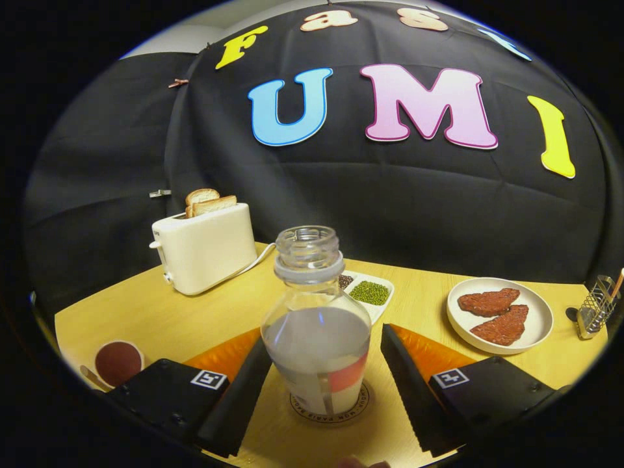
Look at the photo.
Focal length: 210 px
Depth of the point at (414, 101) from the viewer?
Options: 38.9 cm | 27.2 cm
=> 38.9 cm
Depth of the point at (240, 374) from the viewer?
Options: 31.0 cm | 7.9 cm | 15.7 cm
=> 7.9 cm
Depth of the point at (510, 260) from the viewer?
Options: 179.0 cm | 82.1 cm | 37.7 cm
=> 37.7 cm
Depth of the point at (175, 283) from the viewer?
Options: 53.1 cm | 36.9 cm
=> 36.9 cm
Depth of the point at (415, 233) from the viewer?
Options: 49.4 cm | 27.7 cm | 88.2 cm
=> 49.4 cm
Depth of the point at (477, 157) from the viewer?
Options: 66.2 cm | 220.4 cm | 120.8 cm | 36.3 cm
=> 36.3 cm
